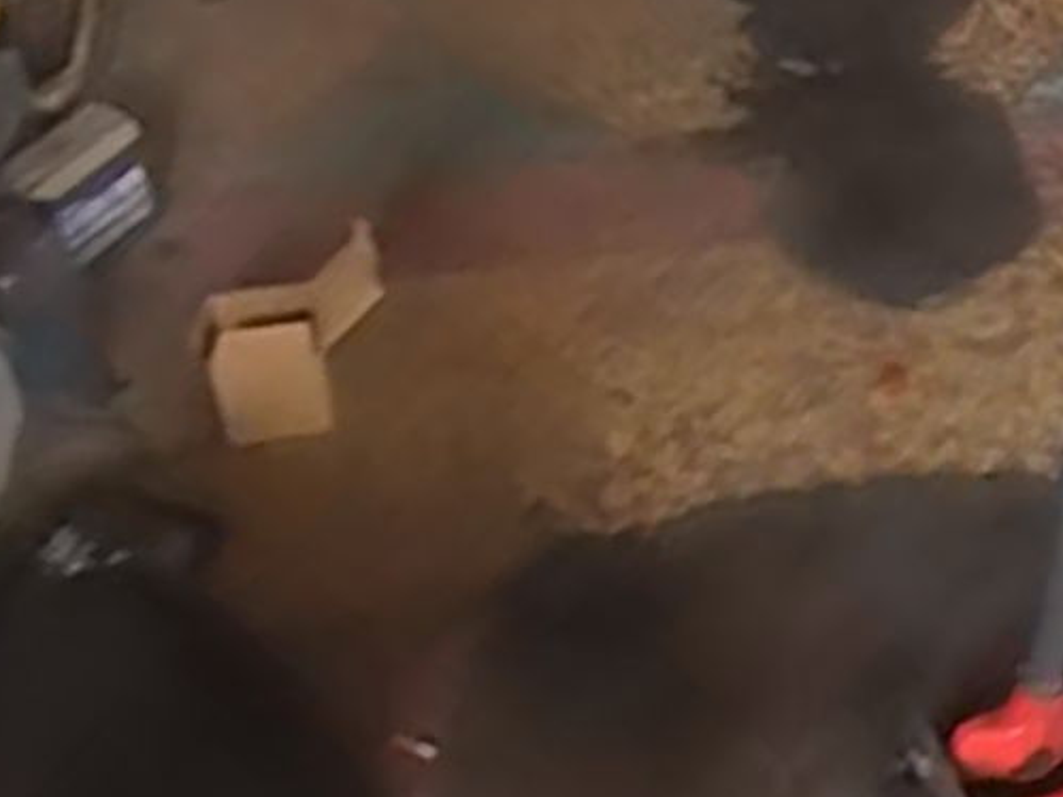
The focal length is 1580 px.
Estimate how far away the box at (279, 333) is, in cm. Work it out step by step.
Opposite edges: (367, 221), (230, 443)
Real span ~ 30.4 cm
Apparent span = sqrt((367 - 230)**2 + (443 - 221)**2) = 261 px
Distance = focal length * real span / apparent span = 1580 * 30.4 / 261 = 184.0 cm
